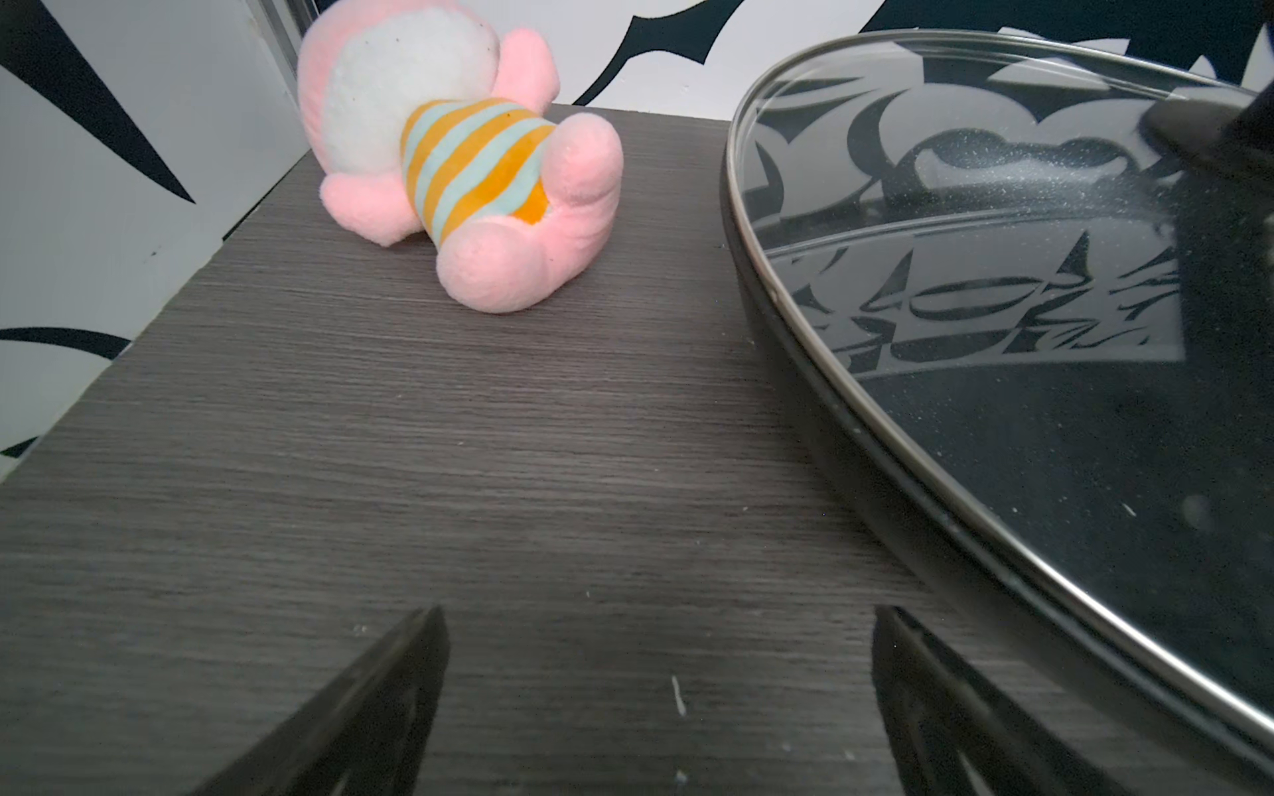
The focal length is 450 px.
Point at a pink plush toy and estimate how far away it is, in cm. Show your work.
Pixel: (468, 172)
Edge pixels: (302, 42), (607, 238)
Span in pixels = √((607 − 302)² + (238 − 42)²) = 363 px
Physical span ≈ 15.7 cm
Depth = focal length × physical span / span in pixels = 450 × 15.7 / 363 = 19.5 cm
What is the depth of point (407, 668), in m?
0.084
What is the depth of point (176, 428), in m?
0.175
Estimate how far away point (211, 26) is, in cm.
30.0
